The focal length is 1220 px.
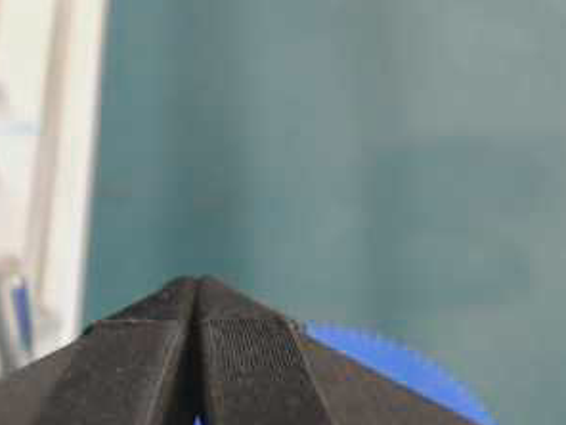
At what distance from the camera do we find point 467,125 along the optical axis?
0.527 metres

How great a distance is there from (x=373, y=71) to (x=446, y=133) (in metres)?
0.047

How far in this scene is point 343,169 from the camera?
1.654ft

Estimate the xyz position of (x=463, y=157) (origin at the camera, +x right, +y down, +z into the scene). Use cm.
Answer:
(7.6, -2.3, 51.4)

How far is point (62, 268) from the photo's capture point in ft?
1.429

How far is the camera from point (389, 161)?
509 millimetres

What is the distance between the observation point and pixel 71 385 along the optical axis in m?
0.116

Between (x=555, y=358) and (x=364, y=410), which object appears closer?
(x=364, y=410)

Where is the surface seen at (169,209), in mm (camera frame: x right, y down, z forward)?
(-45, -1, 482)

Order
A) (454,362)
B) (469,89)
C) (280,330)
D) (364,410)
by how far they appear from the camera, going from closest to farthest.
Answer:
(364,410) < (280,330) < (454,362) < (469,89)

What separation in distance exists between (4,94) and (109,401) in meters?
0.399

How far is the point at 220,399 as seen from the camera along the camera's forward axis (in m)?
0.116

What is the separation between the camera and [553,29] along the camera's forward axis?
576 mm

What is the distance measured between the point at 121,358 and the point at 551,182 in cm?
40.4

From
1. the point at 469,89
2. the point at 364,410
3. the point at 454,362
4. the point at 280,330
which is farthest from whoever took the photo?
the point at 469,89

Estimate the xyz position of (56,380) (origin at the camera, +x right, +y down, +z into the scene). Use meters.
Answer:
(-0.022, 0.016, 0.117)

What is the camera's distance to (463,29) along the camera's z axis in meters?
0.571

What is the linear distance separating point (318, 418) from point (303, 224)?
375 millimetres

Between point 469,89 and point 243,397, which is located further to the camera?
point 469,89

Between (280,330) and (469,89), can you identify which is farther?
(469,89)

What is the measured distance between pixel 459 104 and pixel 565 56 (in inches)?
2.47

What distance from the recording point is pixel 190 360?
5.90 inches

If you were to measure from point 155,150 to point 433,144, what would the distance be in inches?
4.60
